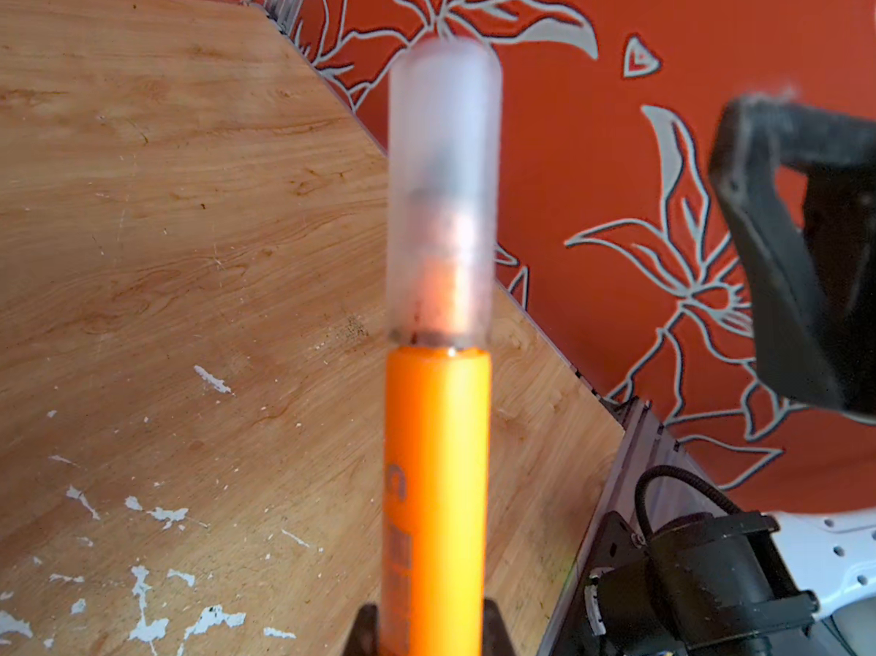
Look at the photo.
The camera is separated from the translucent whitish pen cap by 6 cm.
